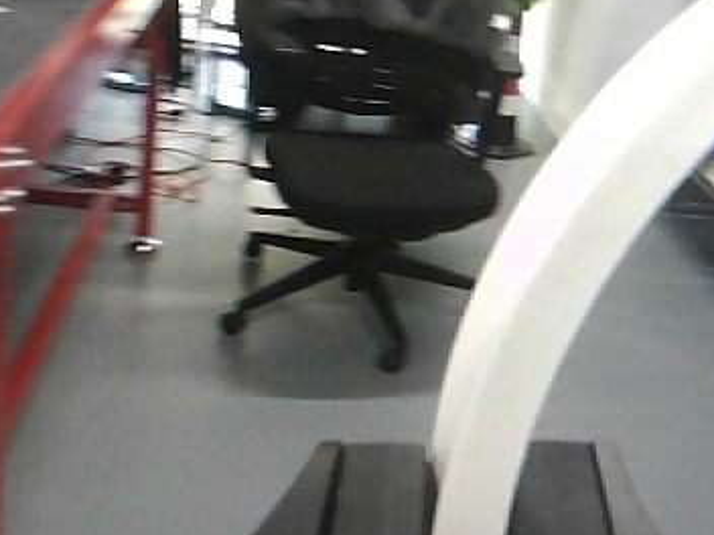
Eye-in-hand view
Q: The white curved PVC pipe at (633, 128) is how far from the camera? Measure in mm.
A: Somewhere near 86 millimetres.
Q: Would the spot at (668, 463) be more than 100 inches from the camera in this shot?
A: nope
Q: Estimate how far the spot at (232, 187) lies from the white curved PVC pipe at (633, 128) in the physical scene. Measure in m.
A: About 2.986 metres apart.
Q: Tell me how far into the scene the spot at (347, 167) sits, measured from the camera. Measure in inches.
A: Estimated at 85.5 inches.
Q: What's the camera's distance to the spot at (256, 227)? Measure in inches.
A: 110.0 inches, roughly.
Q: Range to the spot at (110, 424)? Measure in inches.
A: Maybe 76.4 inches.
